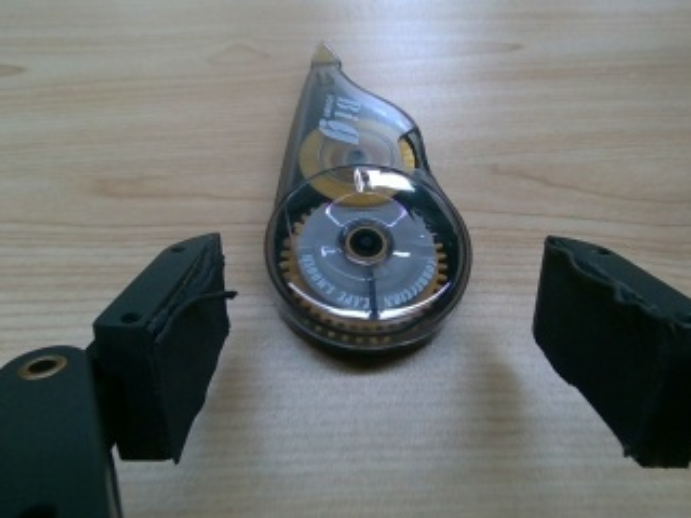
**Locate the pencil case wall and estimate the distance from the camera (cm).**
not in this picture

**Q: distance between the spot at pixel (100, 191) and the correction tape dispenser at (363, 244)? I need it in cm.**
approx. 7.8 cm

